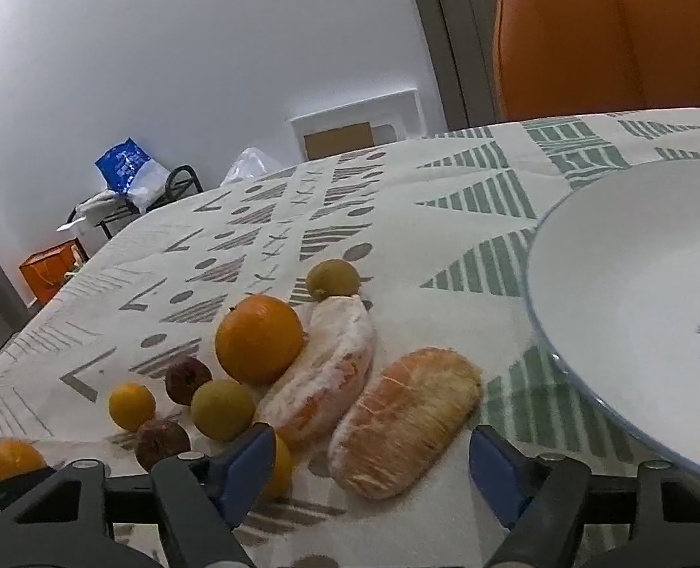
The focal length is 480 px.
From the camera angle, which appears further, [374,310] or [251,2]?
[251,2]

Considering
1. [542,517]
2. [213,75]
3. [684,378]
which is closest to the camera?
[542,517]

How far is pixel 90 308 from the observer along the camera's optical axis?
1.211 feet

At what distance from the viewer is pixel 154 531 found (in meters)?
0.15

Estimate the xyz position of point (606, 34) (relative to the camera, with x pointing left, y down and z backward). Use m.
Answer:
(-0.365, -0.371, -0.568)

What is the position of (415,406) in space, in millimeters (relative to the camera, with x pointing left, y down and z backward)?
(-23, 44, -169)

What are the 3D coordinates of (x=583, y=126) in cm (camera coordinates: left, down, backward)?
(-20.5, -14.4, -38.1)

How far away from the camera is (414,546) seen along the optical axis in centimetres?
13.6

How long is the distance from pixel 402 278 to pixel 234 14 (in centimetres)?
162.3

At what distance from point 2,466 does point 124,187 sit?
5.926 ft

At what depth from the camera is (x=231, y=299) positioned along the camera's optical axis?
29.4cm

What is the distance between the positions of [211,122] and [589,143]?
1665mm

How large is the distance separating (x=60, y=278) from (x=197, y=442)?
237.5 cm

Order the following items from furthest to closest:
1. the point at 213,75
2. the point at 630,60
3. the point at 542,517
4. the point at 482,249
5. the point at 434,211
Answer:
the point at 213,75 → the point at 630,60 → the point at 434,211 → the point at 482,249 → the point at 542,517

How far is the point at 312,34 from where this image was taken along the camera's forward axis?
59.47 inches

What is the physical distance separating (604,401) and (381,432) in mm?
77

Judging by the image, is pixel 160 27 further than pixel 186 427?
Yes

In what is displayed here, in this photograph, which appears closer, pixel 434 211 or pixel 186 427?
pixel 186 427

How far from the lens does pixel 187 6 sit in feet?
4.90

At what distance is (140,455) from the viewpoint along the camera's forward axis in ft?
0.61

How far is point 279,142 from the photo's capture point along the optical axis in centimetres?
175.7

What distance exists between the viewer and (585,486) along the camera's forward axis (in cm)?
7.5

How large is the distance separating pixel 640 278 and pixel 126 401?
0.827 ft
